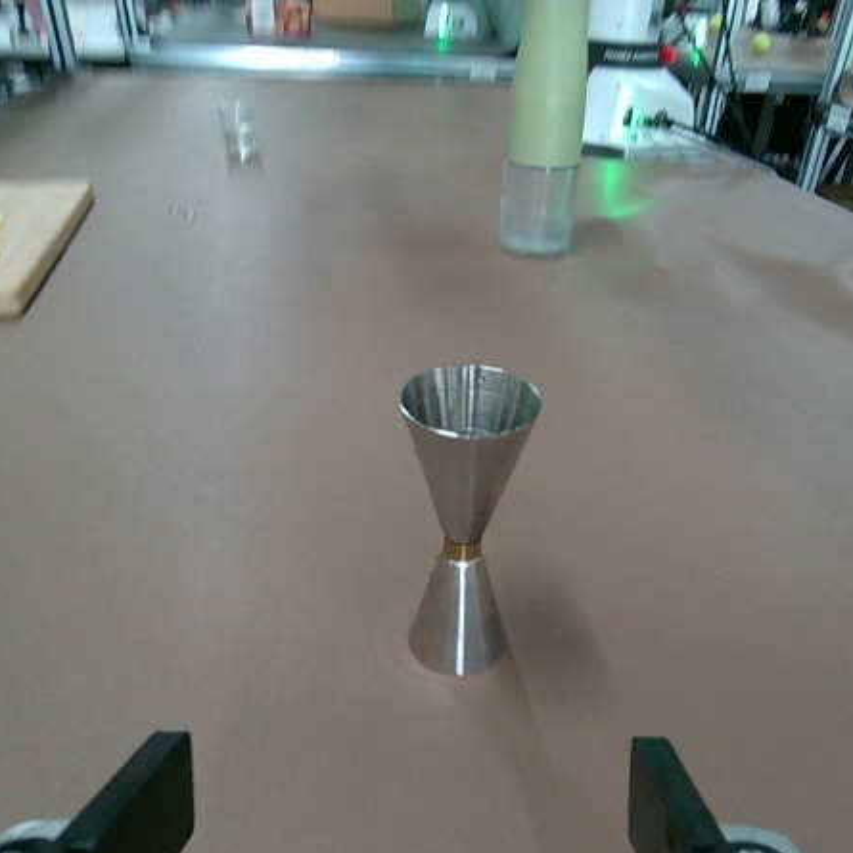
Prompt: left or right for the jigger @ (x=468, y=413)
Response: Right

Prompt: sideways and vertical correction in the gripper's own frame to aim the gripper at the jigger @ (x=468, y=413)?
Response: 1.3 centimeters right, then 7.3 centimeters up

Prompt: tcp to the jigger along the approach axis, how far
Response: 11.0 centimeters

